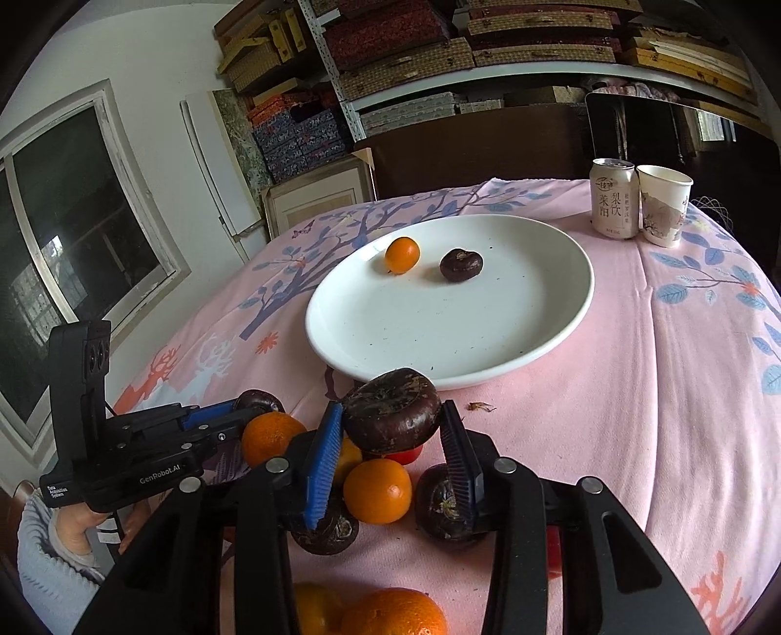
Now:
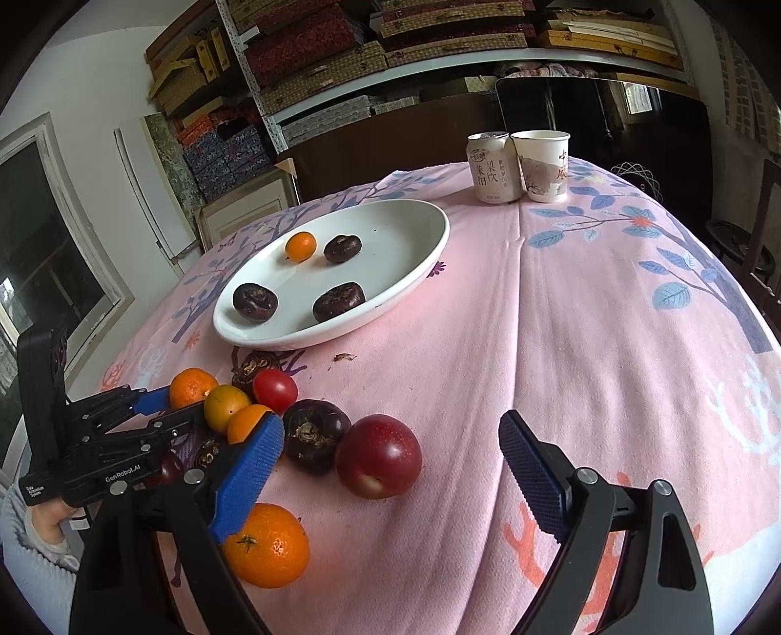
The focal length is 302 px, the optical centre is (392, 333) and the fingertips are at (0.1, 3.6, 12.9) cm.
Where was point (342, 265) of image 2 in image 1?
[460, 286]
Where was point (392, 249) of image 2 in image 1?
[518, 276]
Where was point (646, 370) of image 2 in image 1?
[752, 458]
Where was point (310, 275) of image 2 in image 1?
[420, 291]
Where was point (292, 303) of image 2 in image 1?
[402, 324]
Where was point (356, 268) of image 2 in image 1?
[477, 292]
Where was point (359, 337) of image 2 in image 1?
[497, 384]
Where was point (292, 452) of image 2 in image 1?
[431, 526]
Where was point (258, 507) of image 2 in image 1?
[400, 597]
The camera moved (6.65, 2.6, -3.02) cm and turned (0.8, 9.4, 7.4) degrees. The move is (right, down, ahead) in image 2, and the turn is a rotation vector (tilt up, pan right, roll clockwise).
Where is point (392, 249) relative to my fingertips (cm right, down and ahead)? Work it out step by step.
In image 1: (518, 276)
Lens distortion: too large to triangulate
Depth ≈ 30.7 cm
Right of the camera ≈ 0.0 cm
Down from the camera ≈ -8.7 cm
Offset = (right, down, depth) − fingertips = (0.0, -8.7, 30.7) − (0.1, 3.6, 12.9) = (-0.1, -12.3, 17.8) cm
Is that point where the fingertips would close? no
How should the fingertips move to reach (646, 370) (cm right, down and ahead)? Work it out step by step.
In image 1: (752, 458)
Lens distortion: too large to triangulate
Depth ≈ 12.4 cm
Right of the camera ≈ 14.3 cm
Down from the camera ≈ 2.1 cm
Offset = (right, down, depth) − fingertips = (14.3, 2.1, 12.4) − (0.1, 3.6, 12.9) = (14.2, -1.5, -0.5) cm
Is that point where the fingertips would close? no
